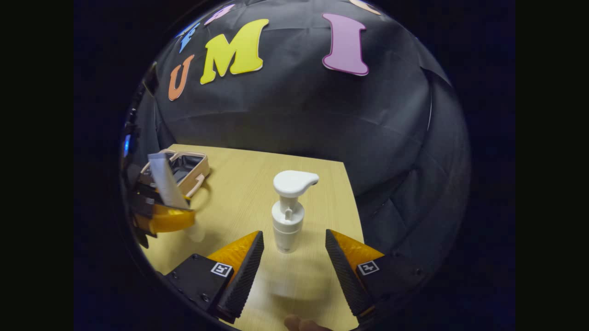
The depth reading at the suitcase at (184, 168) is 503 mm.
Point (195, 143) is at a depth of 729 mm.
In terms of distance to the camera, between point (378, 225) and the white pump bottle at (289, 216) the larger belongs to point (378, 225).
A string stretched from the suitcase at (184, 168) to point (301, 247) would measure 548 mm.
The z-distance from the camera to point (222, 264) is 75 mm.
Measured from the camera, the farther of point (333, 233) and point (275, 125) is point (275, 125).
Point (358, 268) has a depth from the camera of 71 mm.
